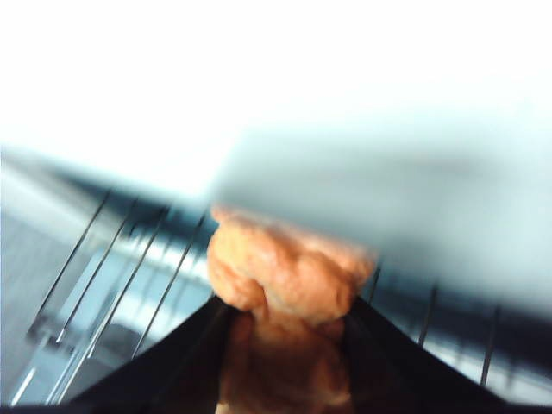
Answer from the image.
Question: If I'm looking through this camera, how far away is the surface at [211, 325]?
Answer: It's about 9.6 cm away.

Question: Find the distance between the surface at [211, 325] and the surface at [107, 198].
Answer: ~16.5 cm

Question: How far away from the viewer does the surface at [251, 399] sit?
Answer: Maybe 9.0 cm.

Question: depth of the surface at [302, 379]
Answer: It's about 8.7 cm away.

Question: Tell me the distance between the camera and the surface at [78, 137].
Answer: Looks like 13.0 cm.

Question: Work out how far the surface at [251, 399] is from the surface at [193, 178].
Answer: 6.2 cm

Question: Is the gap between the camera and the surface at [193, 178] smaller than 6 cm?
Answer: no

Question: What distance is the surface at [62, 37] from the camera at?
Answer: Somewhere near 7.2 cm.

